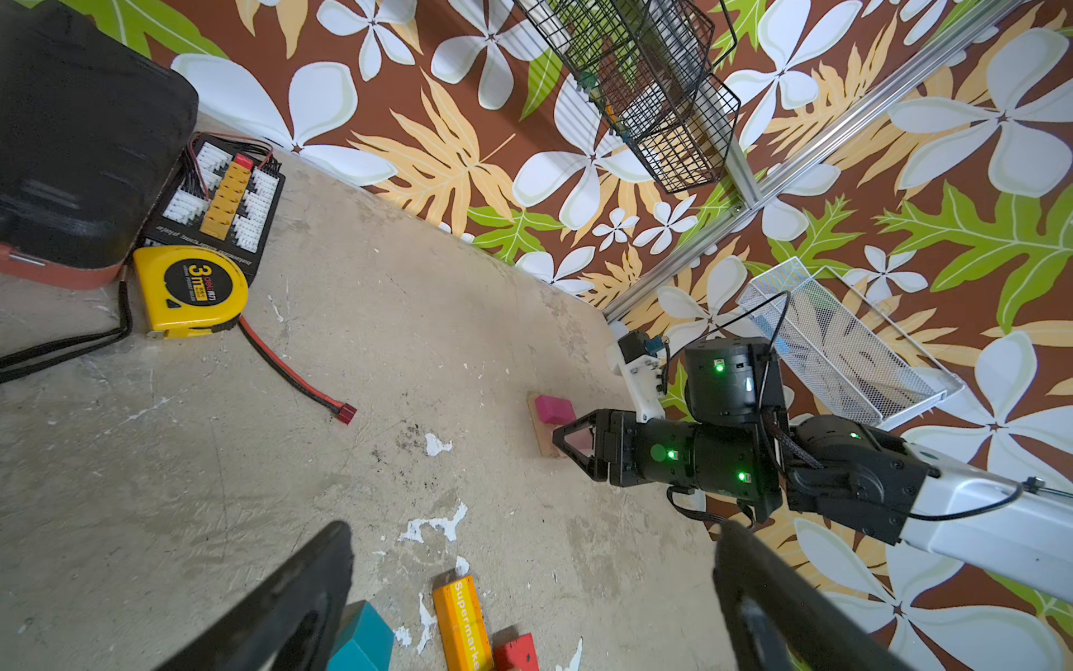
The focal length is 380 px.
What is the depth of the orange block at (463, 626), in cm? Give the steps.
True size ~ 3.1 cm
Endpoints: (441, 632), (483, 622)
Apparent size = sqrt((483 - 441)**2 + (632 - 622)**2) = 43 px
Distance = focal length * true size / apparent size = 380 * 3.1 / 43 = 27.4 cm
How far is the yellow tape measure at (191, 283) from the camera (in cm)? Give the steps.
True size ~ 5.9 cm
Endpoints: (187, 246), (198, 335)
Apparent size = sqrt((198 - 187)**2 + (335 - 246)**2) = 90 px
Distance = focal length * true size / apparent size = 380 * 5.9 / 90 = 24.9 cm
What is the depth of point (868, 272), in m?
0.654
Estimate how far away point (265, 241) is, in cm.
32.3
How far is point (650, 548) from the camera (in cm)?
51.3
